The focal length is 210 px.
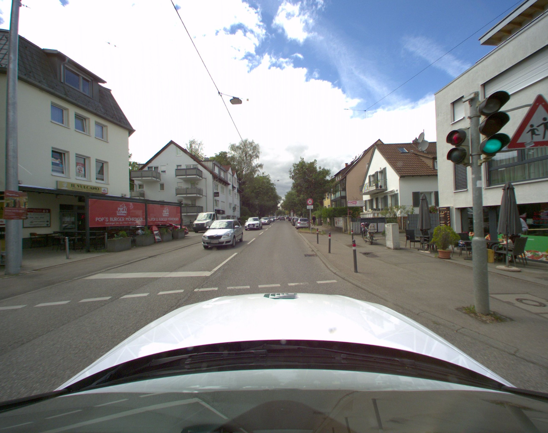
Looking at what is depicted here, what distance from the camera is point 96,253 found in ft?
31.3

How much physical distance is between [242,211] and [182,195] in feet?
74.4

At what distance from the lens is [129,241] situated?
34.9 feet

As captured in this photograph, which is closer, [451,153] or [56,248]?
[451,153]

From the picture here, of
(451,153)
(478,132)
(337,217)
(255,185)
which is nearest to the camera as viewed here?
(478,132)

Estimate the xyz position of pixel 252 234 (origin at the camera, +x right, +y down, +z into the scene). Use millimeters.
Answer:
(-2289, 1682, 18427)

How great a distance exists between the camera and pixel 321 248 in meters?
9.72

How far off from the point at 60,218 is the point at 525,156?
23.6 m

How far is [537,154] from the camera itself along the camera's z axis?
745 centimetres

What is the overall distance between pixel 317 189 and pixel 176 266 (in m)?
15.6

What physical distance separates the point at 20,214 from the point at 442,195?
17.3 m

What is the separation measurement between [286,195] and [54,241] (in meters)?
44.1

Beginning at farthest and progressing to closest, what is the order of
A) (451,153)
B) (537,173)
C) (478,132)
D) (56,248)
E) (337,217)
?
(337,217) > (56,248) > (537,173) > (451,153) > (478,132)

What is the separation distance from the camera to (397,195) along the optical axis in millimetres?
18488

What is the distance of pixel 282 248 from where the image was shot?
10008 millimetres

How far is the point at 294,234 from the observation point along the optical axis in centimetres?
1786

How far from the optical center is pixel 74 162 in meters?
13.8

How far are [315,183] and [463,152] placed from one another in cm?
1654

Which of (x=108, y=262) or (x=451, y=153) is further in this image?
(x=108, y=262)

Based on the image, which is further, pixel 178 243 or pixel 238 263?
pixel 178 243

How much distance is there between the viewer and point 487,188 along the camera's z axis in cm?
873

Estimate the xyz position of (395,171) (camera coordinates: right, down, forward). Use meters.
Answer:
(10.75, -3.98, 18.80)

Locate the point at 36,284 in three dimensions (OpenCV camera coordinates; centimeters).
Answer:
(-603, 170, 513)
